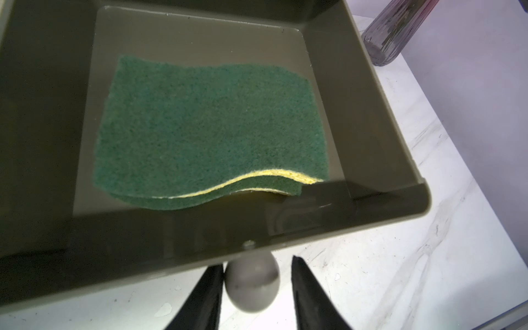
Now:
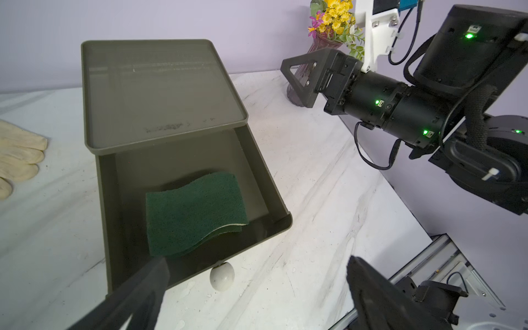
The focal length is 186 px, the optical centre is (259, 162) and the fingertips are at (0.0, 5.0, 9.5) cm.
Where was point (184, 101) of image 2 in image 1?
out of view
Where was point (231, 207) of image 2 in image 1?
[298, 135]
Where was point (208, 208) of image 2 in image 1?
[247, 121]
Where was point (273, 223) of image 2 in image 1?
[351, 200]
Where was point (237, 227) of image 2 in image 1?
[292, 186]
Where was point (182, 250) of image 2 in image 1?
[173, 197]
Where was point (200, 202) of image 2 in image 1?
[233, 105]
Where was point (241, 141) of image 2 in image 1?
[310, 52]
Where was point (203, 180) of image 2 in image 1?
[245, 68]
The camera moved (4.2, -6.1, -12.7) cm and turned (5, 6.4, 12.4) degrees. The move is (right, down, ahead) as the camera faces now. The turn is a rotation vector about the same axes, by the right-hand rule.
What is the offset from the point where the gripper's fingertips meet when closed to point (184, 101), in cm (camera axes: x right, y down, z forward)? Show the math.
In image 1: out of view, so can't triangulate
Estimated depth ≈ 27.6 cm
Right of the camera ≈ -11.1 cm
Down from the camera ≈ -8.4 cm
Offset = (right, down, depth) - fingertips = (-11.1, -8.4, 27.6) - (0.0, 5.0, 9.5) = (-11.1, -13.4, 18.1) cm
Would the fingertips close on that exact spot? no
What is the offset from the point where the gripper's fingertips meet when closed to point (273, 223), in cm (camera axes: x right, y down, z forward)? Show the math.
In image 1: (351, 200)
Lens distortion: small
With the camera's turn undone = (351, 200) rotated by (-5, -6.4, -12.4) degrees = (335, 197)
Disparity in x = 335 - 273 = 62 px
Pixels from centre = 335 - 259 = 76 px
Depth = (focal length · move right - pixels from centre · move ahead) / disparity = (186 · 4.2 - 76 · (-12.7)) / 62 = (781.2 - (-965.2)) / 62 = 1746.4 / 62 = 28.2 cm
Right of the camera ≈ 2.2 cm
Down from the camera ≈ 8.7 cm
Offset = (right, down, depth) - fingertips = (2.2, 8.7, 28.2) - (0.0, 5.0, 9.5) = (2.2, 3.7, 18.7) cm
Would the fingertips close on that exact spot? no
